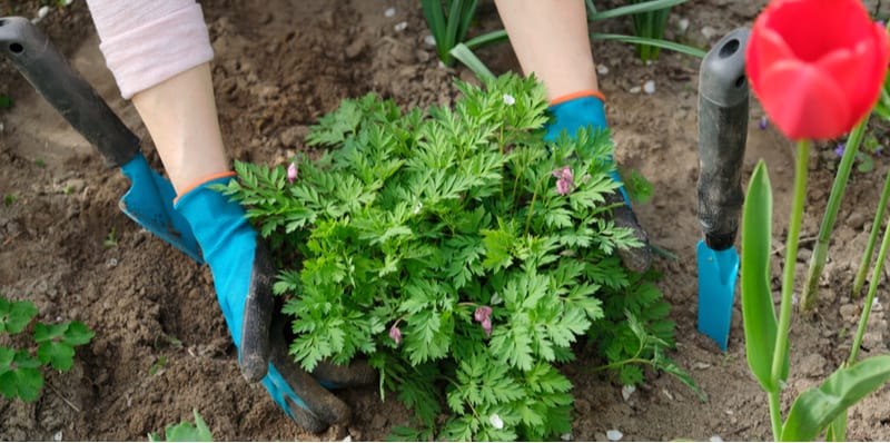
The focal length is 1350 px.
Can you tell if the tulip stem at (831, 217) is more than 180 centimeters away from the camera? no
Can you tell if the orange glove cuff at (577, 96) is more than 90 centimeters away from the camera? yes
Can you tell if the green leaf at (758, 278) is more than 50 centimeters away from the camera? yes
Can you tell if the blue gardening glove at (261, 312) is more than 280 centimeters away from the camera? no
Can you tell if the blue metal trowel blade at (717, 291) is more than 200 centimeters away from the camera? no
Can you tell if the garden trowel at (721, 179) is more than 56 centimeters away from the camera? yes
